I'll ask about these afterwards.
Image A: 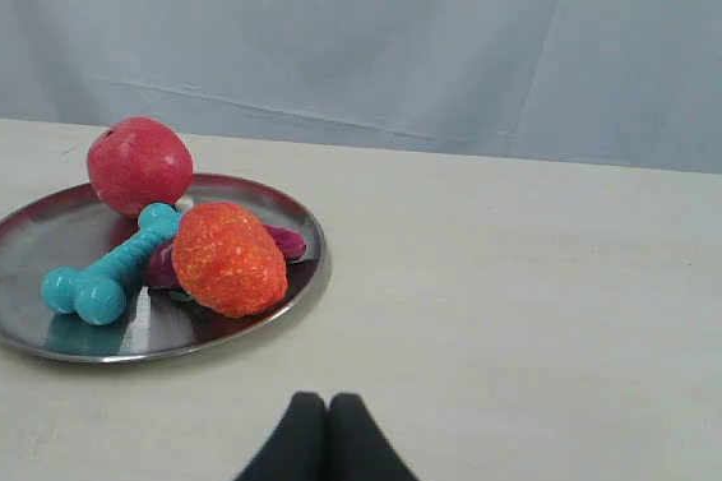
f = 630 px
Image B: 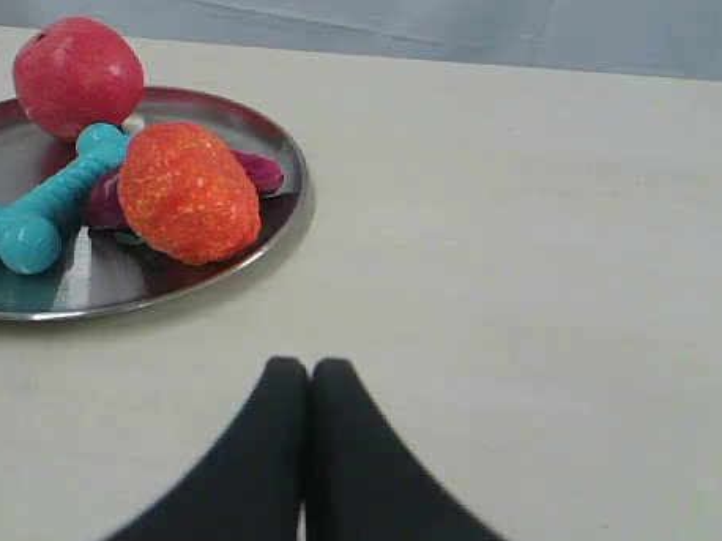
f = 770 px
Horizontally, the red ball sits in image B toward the left.
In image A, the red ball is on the left.
